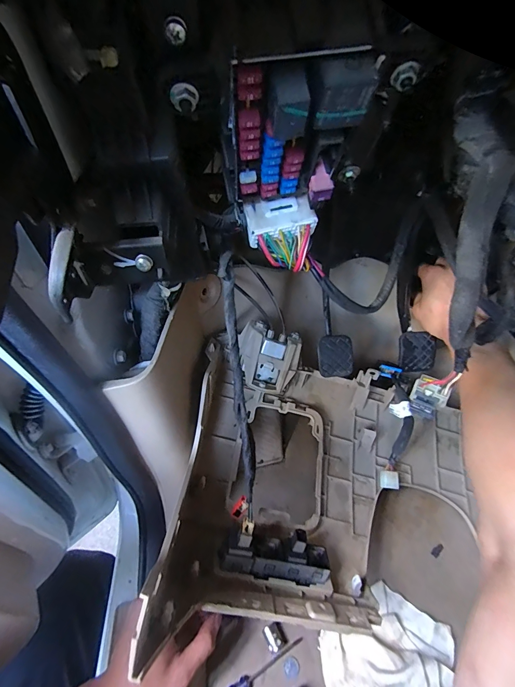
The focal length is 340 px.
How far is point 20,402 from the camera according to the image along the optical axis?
0.373 meters

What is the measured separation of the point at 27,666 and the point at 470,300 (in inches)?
27.78

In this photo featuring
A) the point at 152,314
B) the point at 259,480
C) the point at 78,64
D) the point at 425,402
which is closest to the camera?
the point at 78,64

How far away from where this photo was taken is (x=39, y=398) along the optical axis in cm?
38.2

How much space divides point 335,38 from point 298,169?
0.074 m

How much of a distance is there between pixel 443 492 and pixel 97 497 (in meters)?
0.550

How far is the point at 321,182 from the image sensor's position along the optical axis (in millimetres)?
219

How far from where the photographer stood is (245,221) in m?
0.262

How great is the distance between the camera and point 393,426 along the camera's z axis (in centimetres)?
52.2

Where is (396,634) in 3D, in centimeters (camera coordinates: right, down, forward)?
(17.3, 36.1, 42.1)

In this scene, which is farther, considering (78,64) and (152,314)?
(152,314)

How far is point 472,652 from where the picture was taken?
20.1 cm

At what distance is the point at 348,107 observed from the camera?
0.159 metres

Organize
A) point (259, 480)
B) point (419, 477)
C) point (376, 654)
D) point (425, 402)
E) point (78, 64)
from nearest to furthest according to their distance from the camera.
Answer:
point (78, 64), point (425, 402), point (376, 654), point (419, 477), point (259, 480)

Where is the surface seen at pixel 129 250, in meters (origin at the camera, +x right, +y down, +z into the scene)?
(-0.073, -0.053, 0.193)

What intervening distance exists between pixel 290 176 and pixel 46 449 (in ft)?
1.370

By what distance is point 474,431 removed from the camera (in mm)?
317

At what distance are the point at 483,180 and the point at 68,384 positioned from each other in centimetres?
27.7

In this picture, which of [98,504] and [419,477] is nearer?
[419,477]

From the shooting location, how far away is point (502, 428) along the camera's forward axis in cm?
29.0

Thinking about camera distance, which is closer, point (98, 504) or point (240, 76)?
point (240, 76)

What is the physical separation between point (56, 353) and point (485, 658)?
12.50 inches

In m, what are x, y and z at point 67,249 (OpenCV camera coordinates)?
(-0.088, -0.044, 0.157)
